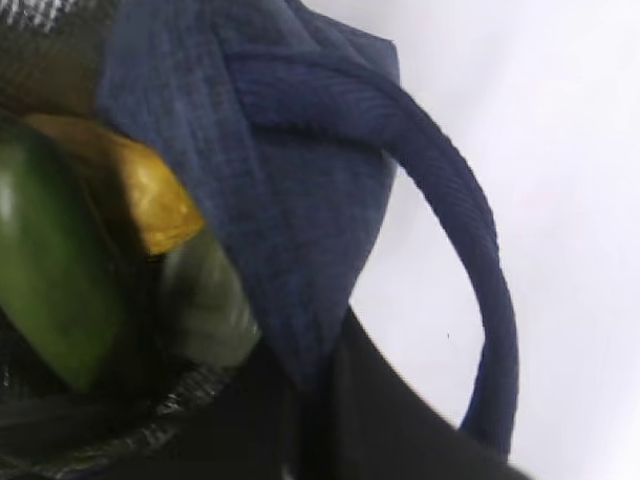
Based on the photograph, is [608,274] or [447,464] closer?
[447,464]

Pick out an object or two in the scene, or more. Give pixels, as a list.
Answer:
- loop handle (472,264)

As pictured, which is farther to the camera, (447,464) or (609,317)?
(609,317)

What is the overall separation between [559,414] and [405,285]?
0.459 ft

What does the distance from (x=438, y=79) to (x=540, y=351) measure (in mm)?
194

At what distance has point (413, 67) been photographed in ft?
1.087

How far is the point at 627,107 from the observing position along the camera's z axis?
1.164 ft

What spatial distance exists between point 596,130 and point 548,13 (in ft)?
0.282

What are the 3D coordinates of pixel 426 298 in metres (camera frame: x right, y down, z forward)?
(0.070, 0.038, 0.338)

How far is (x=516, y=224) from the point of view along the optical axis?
345 mm

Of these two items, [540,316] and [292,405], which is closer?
[292,405]

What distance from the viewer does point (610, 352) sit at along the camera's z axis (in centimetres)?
35.8

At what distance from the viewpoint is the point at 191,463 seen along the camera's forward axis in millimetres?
62

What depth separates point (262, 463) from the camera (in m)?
0.061

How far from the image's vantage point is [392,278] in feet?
1.098

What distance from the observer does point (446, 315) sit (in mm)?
341

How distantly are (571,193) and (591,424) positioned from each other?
0.519 ft

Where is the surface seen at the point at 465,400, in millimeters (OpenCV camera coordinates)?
(96, 106, 347)
